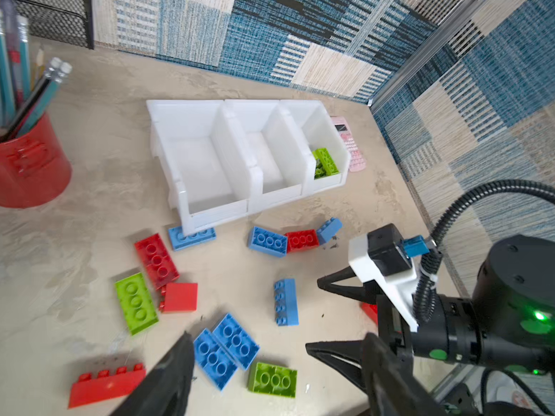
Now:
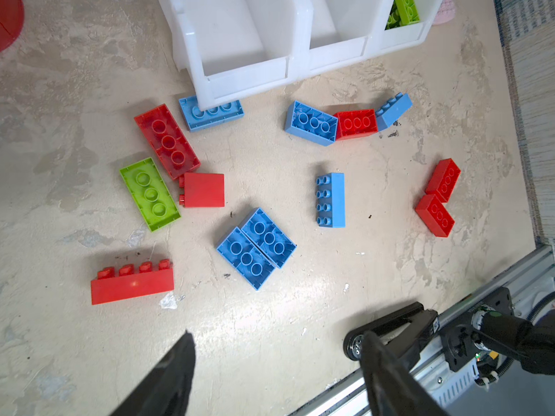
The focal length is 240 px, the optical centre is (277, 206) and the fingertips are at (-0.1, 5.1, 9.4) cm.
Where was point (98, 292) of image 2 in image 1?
[76, 395]
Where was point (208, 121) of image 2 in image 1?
[189, 243]
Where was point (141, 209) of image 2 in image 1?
[125, 316]
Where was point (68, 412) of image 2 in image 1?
out of view
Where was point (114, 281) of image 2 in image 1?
[92, 383]
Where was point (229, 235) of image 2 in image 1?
[198, 336]
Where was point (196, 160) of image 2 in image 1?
[176, 272]
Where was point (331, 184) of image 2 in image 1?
[284, 287]
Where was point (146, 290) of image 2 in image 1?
[120, 392]
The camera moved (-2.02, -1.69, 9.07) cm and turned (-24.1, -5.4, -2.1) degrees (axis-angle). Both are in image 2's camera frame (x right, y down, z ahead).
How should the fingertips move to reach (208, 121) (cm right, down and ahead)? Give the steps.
Match in image 1: (189, 243)
Lens distortion: small, but non-square pixels can throw off triangulation
Depth by eye ≈ 26.5 cm
Right of the camera ≈ -7.6 cm
Down from the camera ≈ -8.8 cm
Offset = (right, down, depth) − fingertips = (-7.6, -8.8, 26.5) − (-0.1, 5.1, 9.4) = (-7.5, -13.9, 17.1) cm
Between the fingers? no
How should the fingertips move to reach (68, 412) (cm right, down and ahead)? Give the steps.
Match in image 1: out of view, so can't triangulate
Depth by eye ≈ 21.5 cm
Right of the camera ≈ -18.8 cm
Down from the camera ≈ 17.4 cm
Offset = (right, down, depth) − fingertips = (-18.8, 17.4, 21.5) − (-0.1, 5.1, 9.4) = (-18.7, 12.3, 12.1) cm
Between the fingers? no
